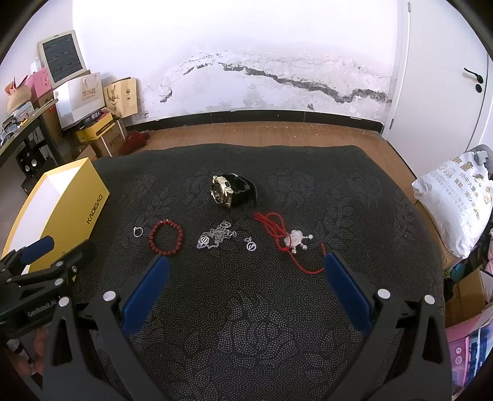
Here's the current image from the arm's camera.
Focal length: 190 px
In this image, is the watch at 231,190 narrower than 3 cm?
No.
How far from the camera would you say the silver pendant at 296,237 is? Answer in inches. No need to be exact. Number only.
11
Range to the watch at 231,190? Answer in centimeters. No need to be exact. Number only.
29
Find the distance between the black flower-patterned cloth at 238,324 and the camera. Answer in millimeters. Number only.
194
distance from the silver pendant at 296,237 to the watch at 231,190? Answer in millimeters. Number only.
122
